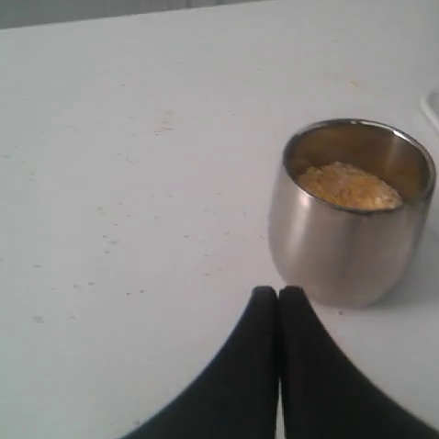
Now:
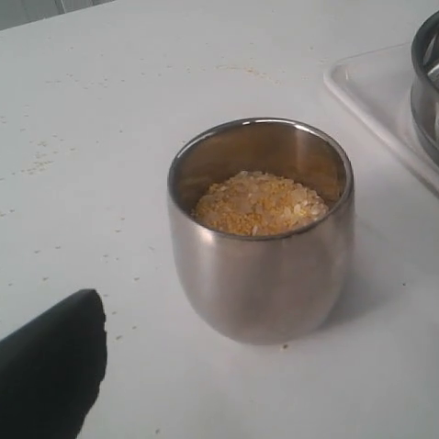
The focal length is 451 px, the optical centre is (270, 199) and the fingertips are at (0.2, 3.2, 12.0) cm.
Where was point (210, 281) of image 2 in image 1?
[298, 239]
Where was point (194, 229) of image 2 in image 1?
[296, 192]
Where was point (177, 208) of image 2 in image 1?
[286, 174]
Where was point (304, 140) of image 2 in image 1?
[398, 145]
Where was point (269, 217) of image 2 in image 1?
[352, 202]
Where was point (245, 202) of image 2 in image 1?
[334, 186]
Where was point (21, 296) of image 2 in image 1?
[136, 226]
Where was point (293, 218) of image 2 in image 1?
[373, 207]
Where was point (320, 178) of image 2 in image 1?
[402, 180]
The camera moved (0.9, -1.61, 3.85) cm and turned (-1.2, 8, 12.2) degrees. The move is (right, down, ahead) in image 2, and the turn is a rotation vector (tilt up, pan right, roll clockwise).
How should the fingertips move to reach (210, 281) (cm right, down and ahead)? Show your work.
Match in image 1: (298, 239)
Lens distortion: small
Corrected for the turn = (298, 239) rotated by (1.2, -8, -12.2) degrees = (242, 229)
Shift in y = 229 − 281 = -52 px
Pixels from centre = 229 − 199 = 30 px
Depth = (focal length × move down − pixels from centre × move ahead) ÷ shift = (451 × (-1.61) − 30 × 3.85) ÷ (-52) = (-726.11 − 115.5) ÷ (-52) = -841.61 ÷ (-52) = 16.2 cm
Right of the camera = (x − centre x) × depth ÷ focal length = (210 − 270) × 16.2 ÷ 451 = -2.2 cm
Down from the camera = (y − centre y) × depth ÷ focal length = (281 − 199) × 16.2 ÷ 451 = 2.9 cm
From the fingertips = (right, down, depth) − fingertips = (-2.2, 2.9, 16.2) − (0.2, 3.2, 12.0) = (-2.4, -0.3, 4.2) cm
If I closed now, would that point be between the fingertips? no
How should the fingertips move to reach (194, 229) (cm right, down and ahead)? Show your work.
Match in image 1: (296, 192)
Lens distortion: small
Corrected for the turn = (296, 192) rotated by (1.2, -8, -12.2) degrees = (230, 184)
Shift in y = 184 − 229 = -45 px
Pixels from centre = 184 − 199 = -15 px
Depth = (focal length × move down − pixels from centre × move ahead) ÷ shift = (451 × (-1.61) − (-15) × 3.85) ÷ (-45) = (-726.11 − (-57.75)) ÷ (-45) = -668.36 ÷ (-45) = 14.9 cm
Right of the camera = (x − centre x) × depth ÷ focal length = (194 − 270) × 14.9 ÷ 451 = -2.5 cm
Down from the camera = (y − centre y) × depth ÷ focal length = (229 − 199) × 14.9 ÷ 451 = 1.0 cm
From the fingertips = (right, down, depth) − fingertips = (-2.5, 1.0, 14.9) − (0.2, 3.2, 12.0) = (-2.7, -2.2, 2.9) cm
If I closed now, would that point be between the fingertips? no
